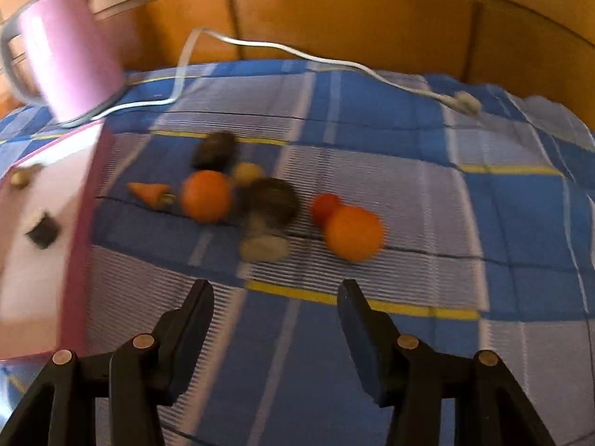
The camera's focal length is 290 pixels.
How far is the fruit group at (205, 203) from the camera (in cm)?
21.3
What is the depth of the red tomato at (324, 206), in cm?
21.1
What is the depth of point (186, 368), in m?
0.070
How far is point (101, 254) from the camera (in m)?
0.209
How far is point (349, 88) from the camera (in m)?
0.326
